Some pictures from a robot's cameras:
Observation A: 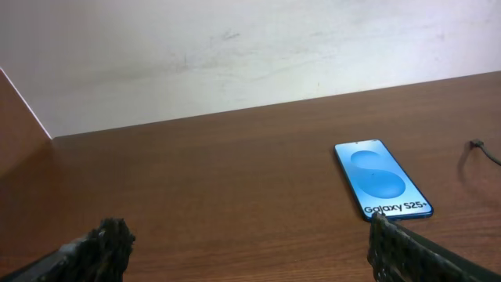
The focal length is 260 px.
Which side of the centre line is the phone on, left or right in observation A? right
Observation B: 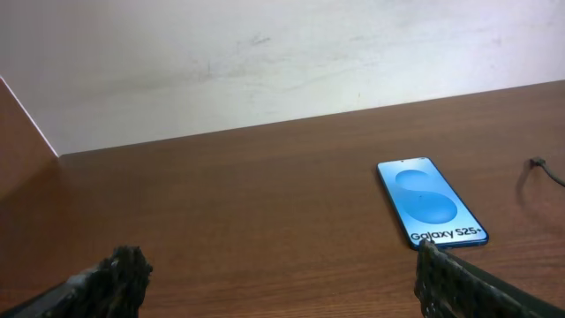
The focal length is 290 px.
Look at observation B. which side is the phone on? right
